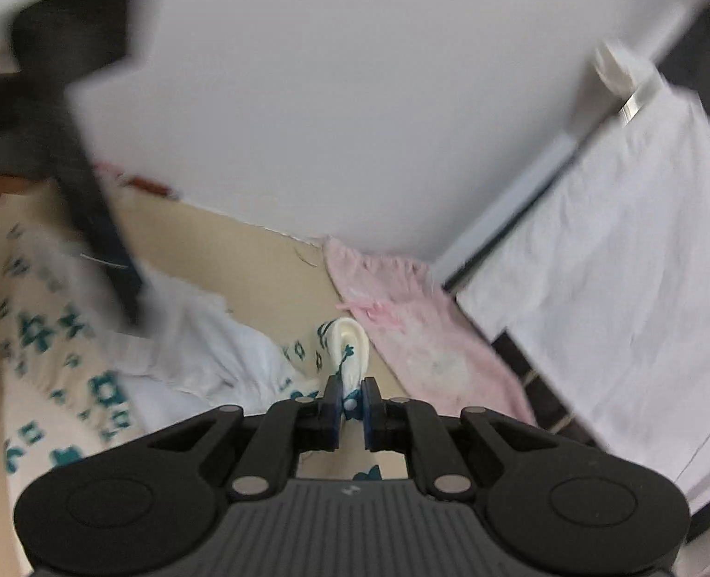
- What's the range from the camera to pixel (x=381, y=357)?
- That's 52.0 centimeters.
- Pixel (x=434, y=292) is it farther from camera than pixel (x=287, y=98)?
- Yes.
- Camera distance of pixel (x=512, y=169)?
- Approximately 83.5 centimeters.
